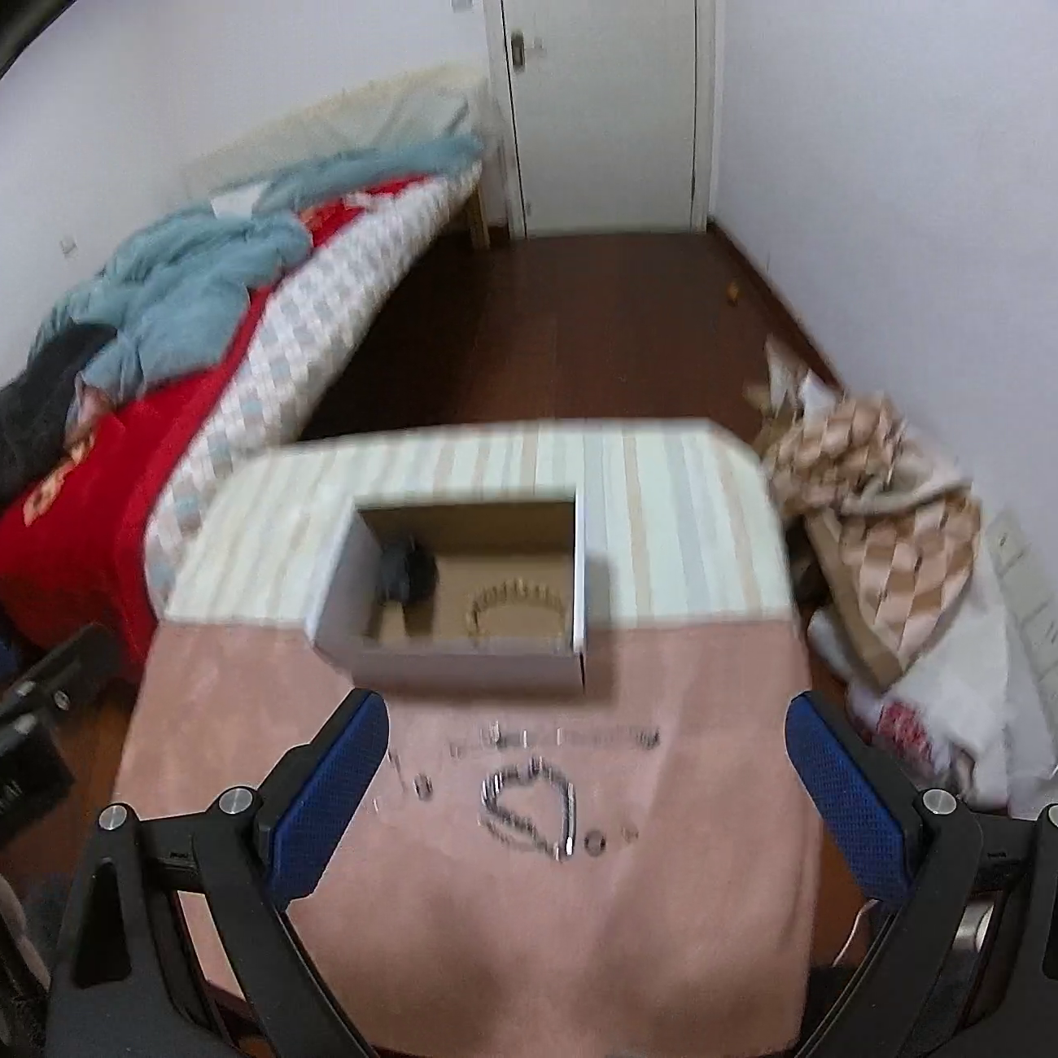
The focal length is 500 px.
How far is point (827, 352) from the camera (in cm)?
116.6
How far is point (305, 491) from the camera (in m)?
0.457
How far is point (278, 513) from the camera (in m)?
0.442
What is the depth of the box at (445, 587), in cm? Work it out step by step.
Actual span ≈ 13.5 cm
Edges: (445, 503), (445, 689)
Span in pixels = 689 - 503 = 186 px
Distance from the camera = focal length · actual span / span in pixels = 500 · 13.5 / 186 = 36.3 cm
